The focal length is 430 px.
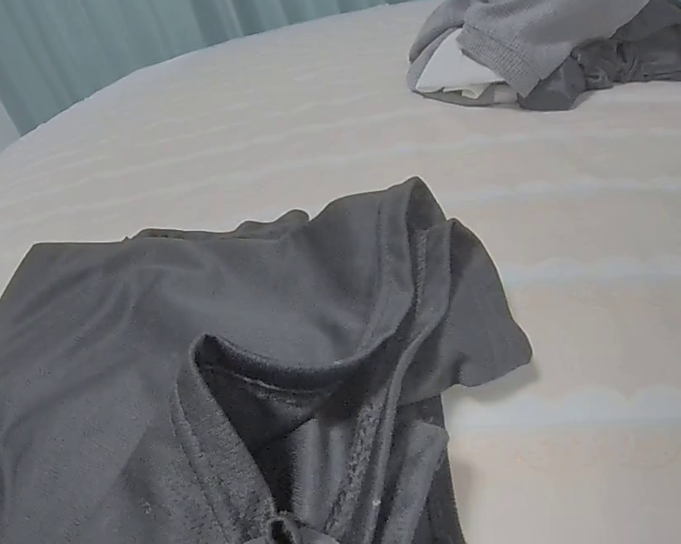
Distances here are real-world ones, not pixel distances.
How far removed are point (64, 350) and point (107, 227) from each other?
19.6cm

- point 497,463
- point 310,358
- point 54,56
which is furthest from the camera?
point 54,56

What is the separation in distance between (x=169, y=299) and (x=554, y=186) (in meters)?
0.23

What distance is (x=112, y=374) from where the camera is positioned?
169 mm

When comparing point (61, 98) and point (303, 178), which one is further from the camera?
point (61, 98)

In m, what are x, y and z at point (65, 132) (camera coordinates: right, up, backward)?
(-0.616, 0.336, -0.847)

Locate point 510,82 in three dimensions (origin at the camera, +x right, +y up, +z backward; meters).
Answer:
(0.141, 0.155, -0.335)

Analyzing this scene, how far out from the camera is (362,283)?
173 millimetres

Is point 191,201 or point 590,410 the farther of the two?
point 191,201

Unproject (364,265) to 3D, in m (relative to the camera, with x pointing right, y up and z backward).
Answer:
(0.010, 0.003, -0.177)

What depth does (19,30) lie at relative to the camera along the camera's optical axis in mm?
1692

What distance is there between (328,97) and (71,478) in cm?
45.8

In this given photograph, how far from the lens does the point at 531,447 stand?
0.441ft

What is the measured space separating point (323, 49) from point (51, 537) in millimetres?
816

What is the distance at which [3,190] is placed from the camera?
24.12 inches

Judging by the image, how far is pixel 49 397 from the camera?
0.16 meters

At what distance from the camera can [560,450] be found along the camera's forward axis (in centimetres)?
13.1

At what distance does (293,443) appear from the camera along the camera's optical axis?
12.4 cm

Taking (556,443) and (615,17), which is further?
(615,17)

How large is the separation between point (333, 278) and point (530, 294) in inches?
3.51

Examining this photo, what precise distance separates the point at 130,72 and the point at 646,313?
2.19 meters

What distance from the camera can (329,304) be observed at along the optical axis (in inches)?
6.86

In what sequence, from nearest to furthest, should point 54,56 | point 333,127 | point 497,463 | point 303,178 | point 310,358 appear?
point 497,463
point 310,358
point 303,178
point 333,127
point 54,56
